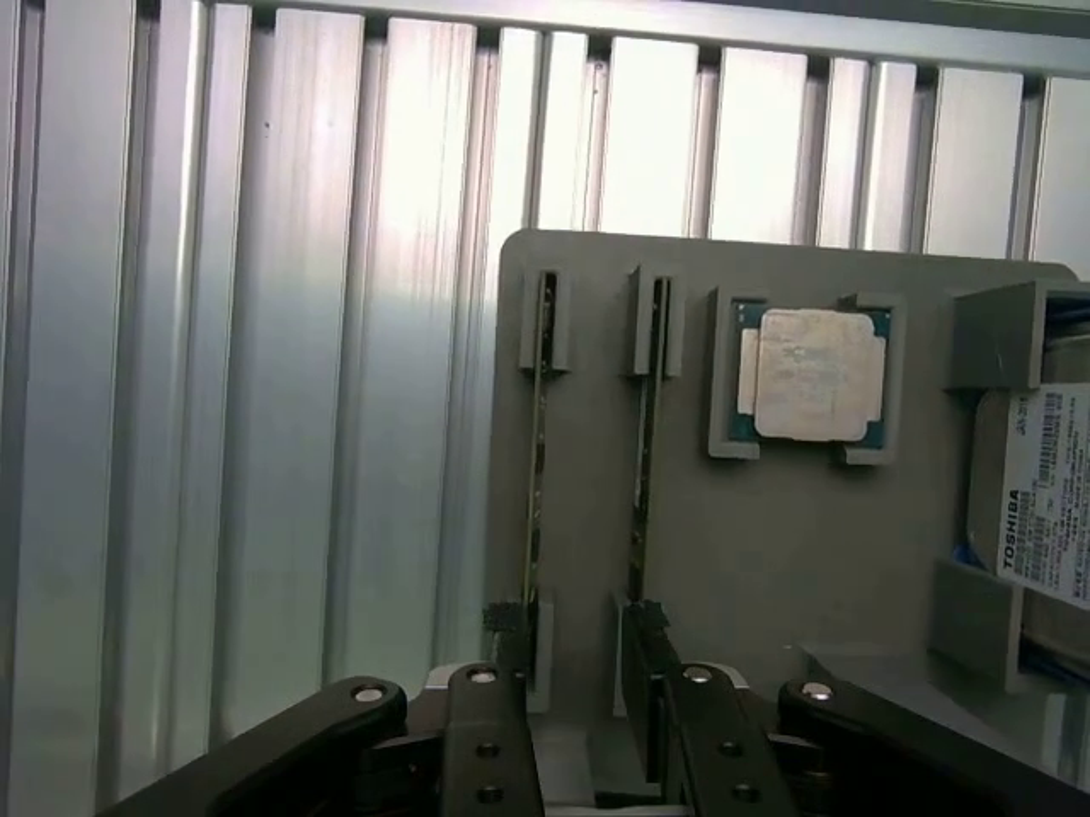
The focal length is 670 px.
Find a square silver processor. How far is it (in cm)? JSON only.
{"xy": [816, 373], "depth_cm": 22.1}
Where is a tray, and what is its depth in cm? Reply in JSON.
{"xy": [767, 581], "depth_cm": 23.5}
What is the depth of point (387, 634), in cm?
24.0
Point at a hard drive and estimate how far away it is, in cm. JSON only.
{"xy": [1048, 494], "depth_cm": 19.5}
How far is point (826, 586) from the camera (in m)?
0.236
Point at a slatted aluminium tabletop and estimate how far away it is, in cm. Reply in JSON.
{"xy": [258, 428], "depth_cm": 23.7}
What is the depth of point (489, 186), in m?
0.238
